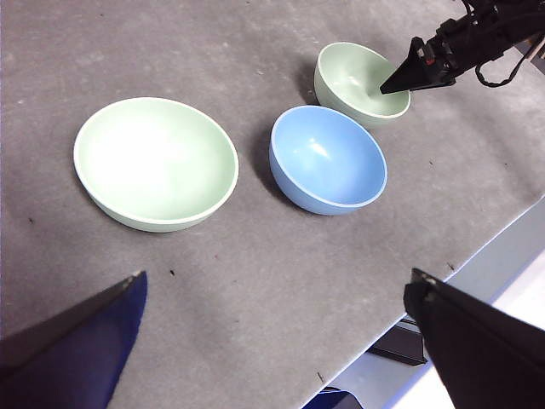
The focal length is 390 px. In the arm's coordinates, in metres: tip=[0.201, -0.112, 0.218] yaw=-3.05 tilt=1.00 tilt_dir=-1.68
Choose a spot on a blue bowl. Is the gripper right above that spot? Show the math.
Blue bowl: pixel (328, 164)
Spot straight below the gripper: (195, 393)
Offset right in the image ≈ 0.128 m
Offset up in the image ≈ 0.258 m
Image right, in the arm's axes = (cos(yaw), sin(yaw)) = (cos(-3.05), sin(-3.05)) = (-0.996, -0.091)
Image up, in the arm's axes = (-sin(yaw), cos(yaw)) = (0.091, -0.996)
Move = offset right * image right + offset up * image up = 0.128 * (-0.996, -0.091) + 0.258 * (0.091, -0.996) = (-0.104, -0.269) m
Target = tip + move = (0.201, -0.112) + (-0.104, -0.269) = (0.097, -0.381) m
Length of the move = sqrt((-0.104)^2 + (-0.269)^2) = 0.288 m
Lined up (within 0.02 m)? 0.288 >= 0.02, so no
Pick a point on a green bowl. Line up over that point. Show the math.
Green bowl: pixel (156, 164)
Spot straight below the gripper: (195, 393)
Offset right in the image ≈ -0.067 m
Offset up in the image ≈ 0.205 m
Image right, in the arm's axes = (cos(yaw), sin(yaw)) = (cos(-3.05), sin(-3.05)) = (-0.996, -0.091)
Image up, in the arm's axes = (-sin(yaw), cos(yaw)) = (0.091, -0.996)
Move = offset right * image right + offset up * image up = -0.067 * (-0.996, -0.091) + 0.205 * (0.091, -0.996) = (0.085, -0.198) m
Target = tip + move = (0.201, -0.112) + (0.085, -0.198) = (0.286, -0.310) m
Length of the move = sqrt(0.085^2 + (-0.198)^2) = 0.215 m
Lined up already (within 0.02 m)? 0.215 >= 0.02, so no
